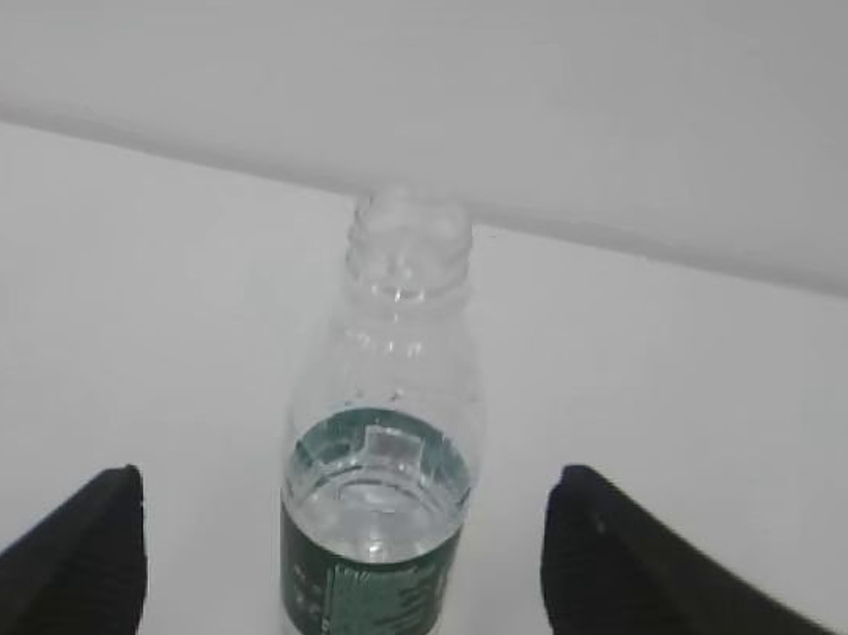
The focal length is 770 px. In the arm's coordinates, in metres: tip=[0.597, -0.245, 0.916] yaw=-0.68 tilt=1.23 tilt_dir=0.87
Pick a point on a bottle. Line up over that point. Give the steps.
Bottle: at (384, 433)
Going straight down, the gripper lands: below the picture
Gap right in the picture ≈ 0.018 m
Gap up in the picture ≈ 0.070 m
Picture right, in the arm's axes = (cos(yaw), sin(yaw)) = (cos(-0.68), sin(-0.68)) = (0.778, -0.629)
Picture up, in the arm's axes = (-sin(yaw), cos(yaw)) = (0.629, 0.778)
Move = gap right × picture right + gap up × picture up = 0.018 × (0.778, -0.629) + 0.070 × (0.629, 0.778) = (0.058, 0.043) m
Target = tip + move = (0.597, -0.245) + (0.058, 0.043) = (0.655, -0.202) m
Distance to move = √(0.058² + 0.043²) = 0.072 m
Lined up before moving (within 0.02 m)? 0.072 ≥ 0.02, so no
